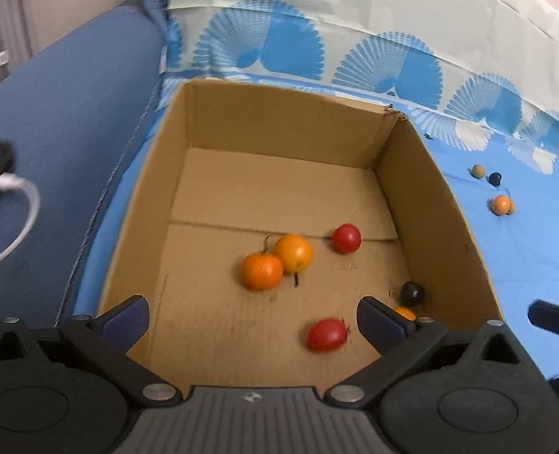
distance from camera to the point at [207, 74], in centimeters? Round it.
57 centimeters
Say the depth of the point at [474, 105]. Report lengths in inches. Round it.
26 inches
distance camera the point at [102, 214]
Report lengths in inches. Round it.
13 inches
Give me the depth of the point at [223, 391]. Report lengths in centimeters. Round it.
6 centimeters
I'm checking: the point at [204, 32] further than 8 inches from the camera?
yes
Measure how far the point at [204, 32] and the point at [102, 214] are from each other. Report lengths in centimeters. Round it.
41 centimeters
